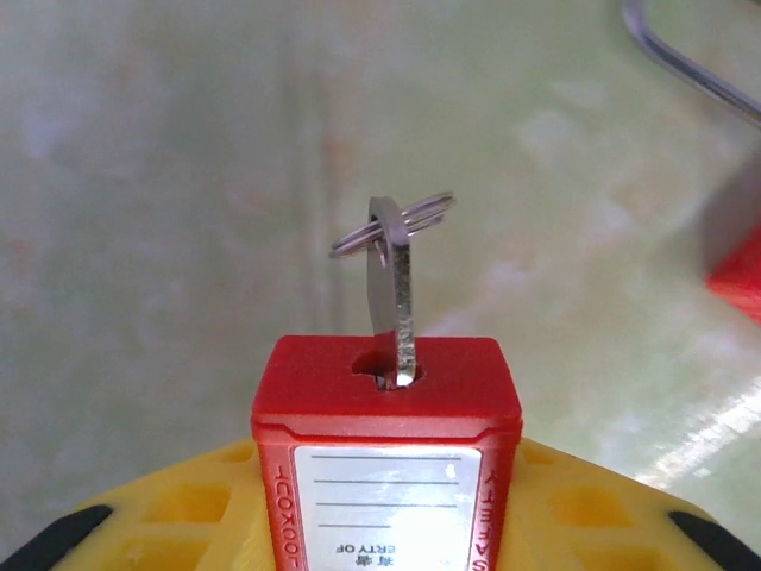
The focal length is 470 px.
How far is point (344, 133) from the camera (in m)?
0.13
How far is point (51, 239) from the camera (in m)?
0.16
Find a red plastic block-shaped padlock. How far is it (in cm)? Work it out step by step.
Position in the image: (384, 478)
Edges: (259, 453), (514, 453)
Size in the image = 514 - 259 = 255 px
True size ≈ 3.6 cm
Distance from the camera = focal length × true size / size in the image = 470 × 3.6 / 255 = 6.6 cm
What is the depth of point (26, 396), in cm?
16.7
